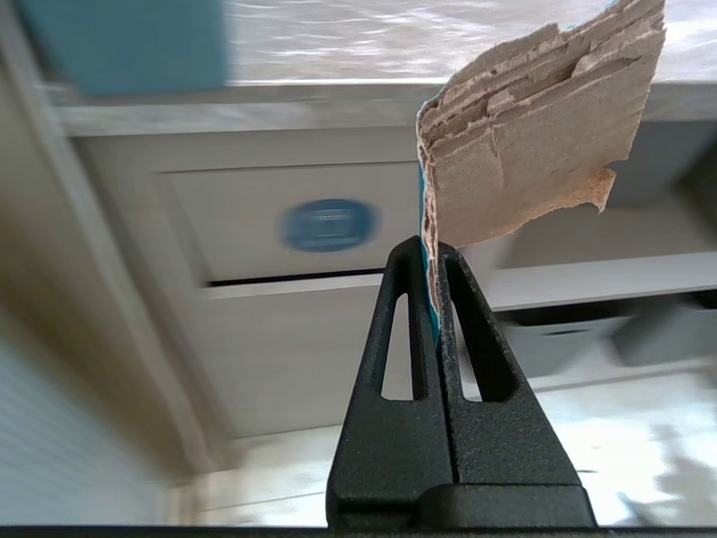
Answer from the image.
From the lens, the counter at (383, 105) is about 0.343 m away.
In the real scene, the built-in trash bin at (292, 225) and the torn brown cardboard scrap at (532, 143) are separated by 0.413 m, point to point.
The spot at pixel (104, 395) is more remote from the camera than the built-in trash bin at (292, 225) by 0.093 m.
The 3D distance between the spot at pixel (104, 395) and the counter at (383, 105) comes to 0.493 m.
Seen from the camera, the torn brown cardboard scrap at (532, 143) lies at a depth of 0.109 m.
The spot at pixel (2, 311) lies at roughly 0.399 m from the camera.
